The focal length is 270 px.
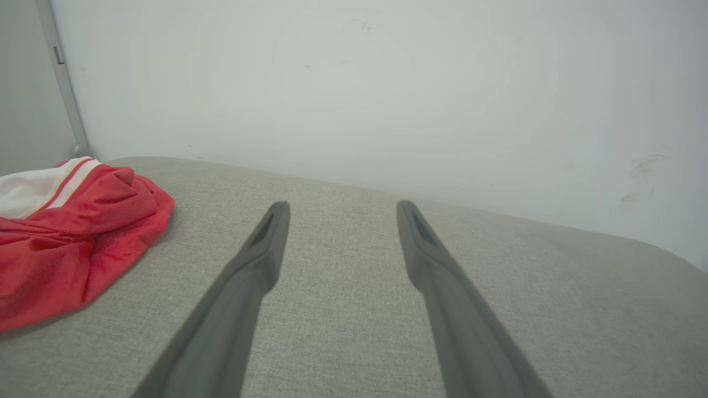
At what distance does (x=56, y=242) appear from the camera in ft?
0.672

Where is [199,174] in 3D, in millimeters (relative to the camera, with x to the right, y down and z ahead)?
(-245, -26, 427)

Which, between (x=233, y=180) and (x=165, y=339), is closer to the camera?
(x=165, y=339)

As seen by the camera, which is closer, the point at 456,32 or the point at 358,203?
the point at 358,203

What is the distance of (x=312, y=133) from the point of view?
63.6 cm

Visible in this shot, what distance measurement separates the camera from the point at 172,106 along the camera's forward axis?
0.621m

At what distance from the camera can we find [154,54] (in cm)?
56.6

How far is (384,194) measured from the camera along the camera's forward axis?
0.476m

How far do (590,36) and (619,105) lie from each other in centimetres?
17.9

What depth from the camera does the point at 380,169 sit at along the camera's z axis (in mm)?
671

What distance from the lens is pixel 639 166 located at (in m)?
0.645

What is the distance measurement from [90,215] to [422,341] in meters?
0.303

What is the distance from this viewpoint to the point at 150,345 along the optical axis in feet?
0.639

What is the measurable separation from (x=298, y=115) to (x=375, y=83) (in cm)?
18.6

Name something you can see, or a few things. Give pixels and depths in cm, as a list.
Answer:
- garment (71, 237): 21.6 cm
- grey vertical strip (61, 83): 57.0 cm

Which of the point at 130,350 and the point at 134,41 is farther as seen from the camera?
the point at 134,41

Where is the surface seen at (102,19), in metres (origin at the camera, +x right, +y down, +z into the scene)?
(-0.525, -0.358, 0.531)

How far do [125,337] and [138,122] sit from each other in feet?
2.065
